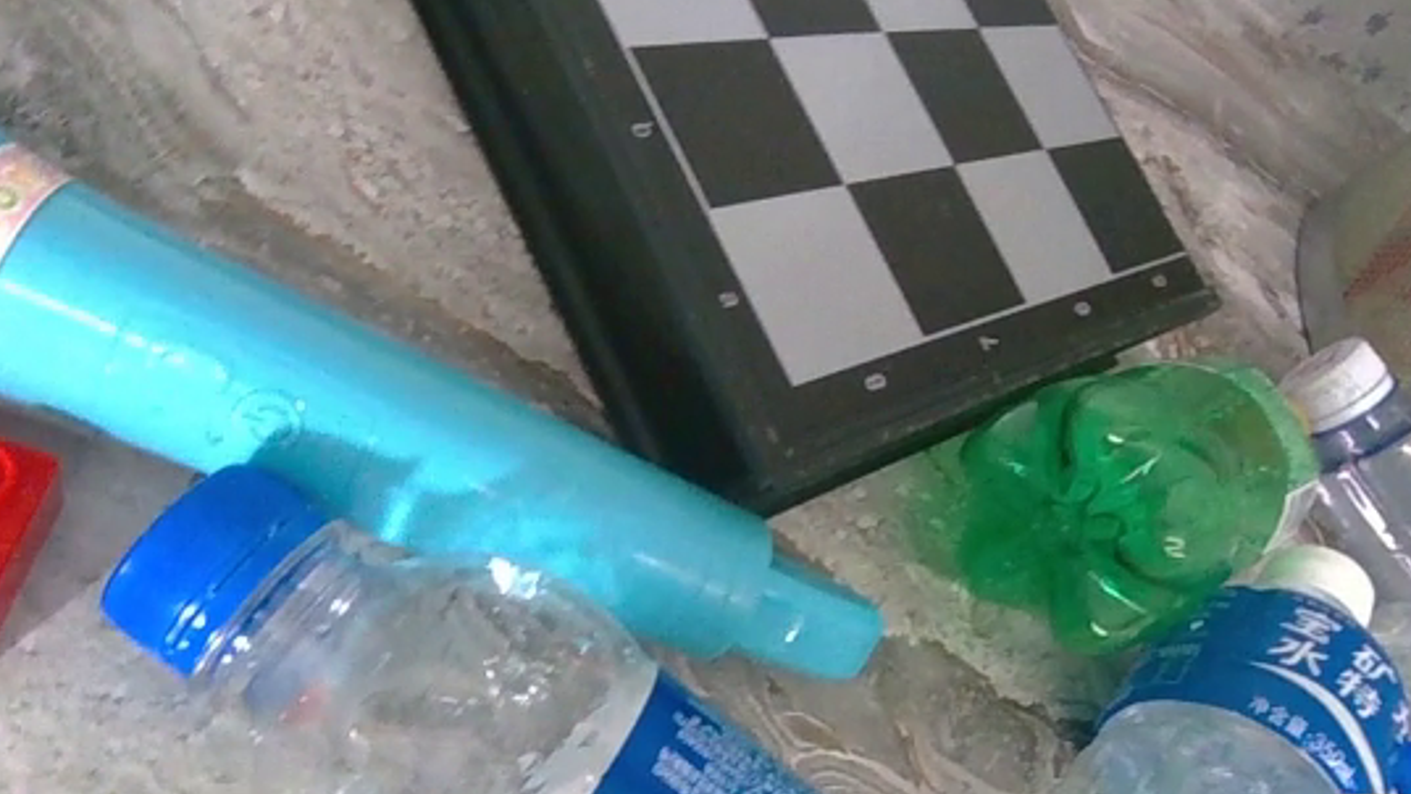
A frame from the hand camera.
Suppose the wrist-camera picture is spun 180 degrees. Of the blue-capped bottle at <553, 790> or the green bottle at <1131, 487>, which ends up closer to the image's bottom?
The green bottle.
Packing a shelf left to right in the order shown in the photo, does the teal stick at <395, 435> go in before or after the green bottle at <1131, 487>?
Before.
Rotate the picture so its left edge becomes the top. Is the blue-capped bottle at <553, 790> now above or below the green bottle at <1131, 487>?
Above.
